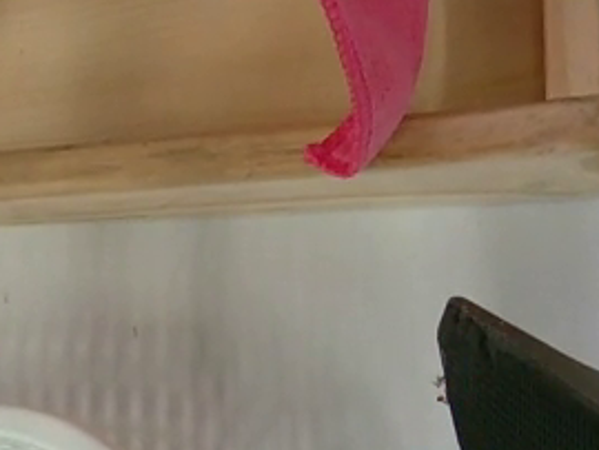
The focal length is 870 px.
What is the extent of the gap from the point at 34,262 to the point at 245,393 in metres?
0.109

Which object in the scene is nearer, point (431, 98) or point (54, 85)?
point (431, 98)

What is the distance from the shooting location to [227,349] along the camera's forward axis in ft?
1.048

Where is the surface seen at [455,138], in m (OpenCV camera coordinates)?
(0.044, -0.025, 0.257)

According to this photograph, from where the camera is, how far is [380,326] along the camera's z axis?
11.99 inches

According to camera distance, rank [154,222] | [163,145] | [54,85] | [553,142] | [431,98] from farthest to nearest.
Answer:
[54,85] > [154,222] > [431,98] > [163,145] > [553,142]

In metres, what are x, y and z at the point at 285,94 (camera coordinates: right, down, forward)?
(-0.006, -0.050, 0.331)

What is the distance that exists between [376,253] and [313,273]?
0.92 inches

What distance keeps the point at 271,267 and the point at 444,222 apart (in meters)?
0.064

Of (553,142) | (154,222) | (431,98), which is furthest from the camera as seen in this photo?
(154,222)

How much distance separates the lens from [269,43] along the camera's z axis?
0.338m

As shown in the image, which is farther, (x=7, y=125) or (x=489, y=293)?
(x=7, y=125)

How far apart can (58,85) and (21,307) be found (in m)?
0.096

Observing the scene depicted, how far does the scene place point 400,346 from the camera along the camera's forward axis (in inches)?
11.85

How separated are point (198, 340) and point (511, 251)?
4.56 inches

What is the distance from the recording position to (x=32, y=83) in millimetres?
370

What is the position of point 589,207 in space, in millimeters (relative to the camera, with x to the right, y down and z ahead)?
(92, -6, 292)

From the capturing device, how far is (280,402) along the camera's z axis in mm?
309

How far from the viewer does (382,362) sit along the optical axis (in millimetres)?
302

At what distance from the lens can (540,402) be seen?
111 mm

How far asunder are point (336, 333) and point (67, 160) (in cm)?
11.2

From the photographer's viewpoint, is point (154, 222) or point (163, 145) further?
point (154, 222)

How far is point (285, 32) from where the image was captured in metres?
0.336
